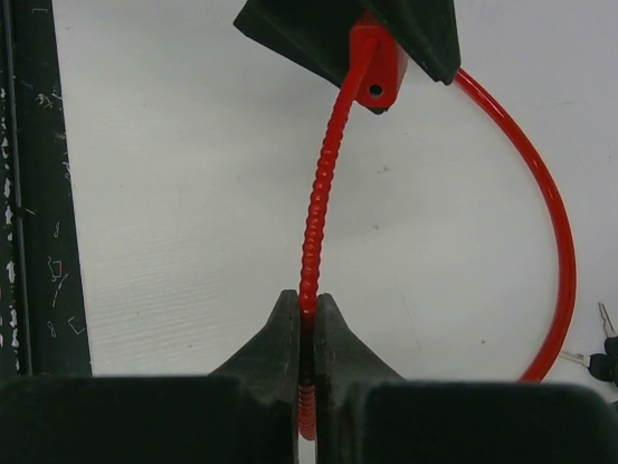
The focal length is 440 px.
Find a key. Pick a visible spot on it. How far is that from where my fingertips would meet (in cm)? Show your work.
Where the fingertips would meet: pixel (309, 304), depth ≈ 14.9 cm
Key: pixel (601, 365), depth ≈ 36.1 cm
Forward = object depth − fingertip depth = 36.1 − 14.9 = 21.2 cm
Right of the fingertips ≈ 24.3 cm
Down from the fingertips ≈ 7.8 cm
Straight-line distance = √(forward² + right² + down²) = √(21.2² + 24.3² + 7.8²) = 33.2 cm
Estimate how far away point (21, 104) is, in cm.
37.0
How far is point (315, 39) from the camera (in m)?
0.189
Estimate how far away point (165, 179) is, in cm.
36.2
